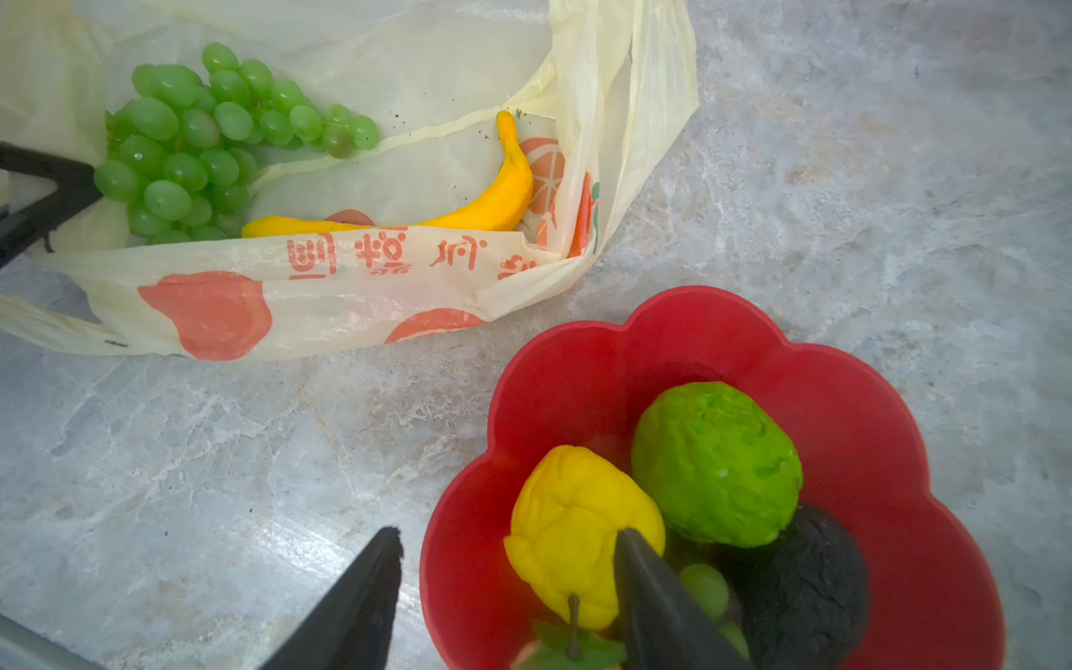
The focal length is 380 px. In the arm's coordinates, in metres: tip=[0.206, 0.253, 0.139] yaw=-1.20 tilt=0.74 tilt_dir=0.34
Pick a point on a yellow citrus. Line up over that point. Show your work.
Yellow citrus: pixel (575, 522)
Spot straight below the gripper: (511, 500)
Gap right in the picture ≈ 0.026 m
Gap up in the picture ≈ -0.005 m
Picture right, in the arm's axes = (cos(yaw), sin(yaw)) = (cos(-1.20), sin(-1.20)) = (0.362, -0.932)
Picture up, in the arm's axes = (-sin(yaw), cos(yaw)) = (0.932, 0.362)
Move = gap right × picture right + gap up × picture up = 0.026 × (0.362, -0.932) + (-0.005) × (0.932, 0.362) = (0.005, -0.026) m
Goal = tip + move = (0.206, 0.253) + (0.005, -0.026) = (0.211, 0.227) m
Distance to move = √(0.005² + (-0.026)²) = 0.026 m
Lined up to begin with (within 0.02 m)? 0.026 ≥ 0.02, so no
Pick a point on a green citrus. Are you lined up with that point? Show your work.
Green citrus: pixel (717, 464)
Spot straight below the gripper: (511, 500)
Gap right in the picture ≈ 0.086 m
Gap up in the picture ≈ 0.018 m
Picture right, in the arm's axes = (cos(yaw), sin(yaw)) = (cos(-1.20), sin(-1.20)) = (0.362, -0.932)
Picture up, in the arm's axes = (-sin(yaw), cos(yaw)) = (0.932, 0.362)
Move = gap right × picture right + gap up × picture up = 0.086 × (0.362, -0.932) + 0.018 × (0.932, 0.362) = (0.048, -0.074) m
Goal = tip + move = (0.206, 0.253) + (0.048, -0.074) = (0.254, 0.179) m
Distance to move = √(0.048² + (-0.074)²) = 0.088 m
Lined up (within 0.02 m)? 0.088 ≥ 0.02, so no
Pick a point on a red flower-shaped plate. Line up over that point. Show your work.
Red flower-shaped plate: pixel (870, 406)
Spot straight below the gripper: (511, 500)
Gap right in the picture ≈ 0.183 m
Gap up in the picture ≈ 0.045 m
Picture right, in the arm's axes = (cos(yaw), sin(yaw)) = (cos(-1.20), sin(-1.20)) = (0.362, -0.932)
Picture up, in the arm's axes = (-sin(yaw), cos(yaw)) = (0.932, 0.362)
Move = gap right × picture right + gap up × picture up = 0.183 × (0.362, -0.932) + 0.045 × (0.932, 0.362) = (0.108, -0.154) m
Goal = tip + move = (0.206, 0.253) + (0.108, -0.154) = (0.314, 0.099) m
Distance to move = √(0.108² + (-0.154)²) = 0.188 m
Lined up to begin with (within 0.02 m)? 0.188 ≥ 0.02, so no
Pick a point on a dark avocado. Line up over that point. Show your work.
Dark avocado: pixel (812, 580)
Spot straight below the gripper: (511, 500)
Gap right in the picture ≈ 0.135 m
Gap up in the picture ≈ -0.029 m
Picture right, in the arm's axes = (cos(yaw), sin(yaw)) = (cos(-1.20), sin(-1.20)) = (0.362, -0.932)
Picture up, in the arm's axes = (-sin(yaw), cos(yaw)) = (0.932, 0.362)
Move = gap right × picture right + gap up × picture up = 0.135 × (0.362, -0.932) + (-0.029) × (0.932, 0.362) = (0.022, -0.136) m
Goal = tip + move = (0.206, 0.253) + (0.022, -0.136) = (0.228, 0.117) m
Distance to move = √(0.022² + (-0.136)²) = 0.138 m
Lined up to begin with (within 0.02 m)? 0.138 ≥ 0.02, so no
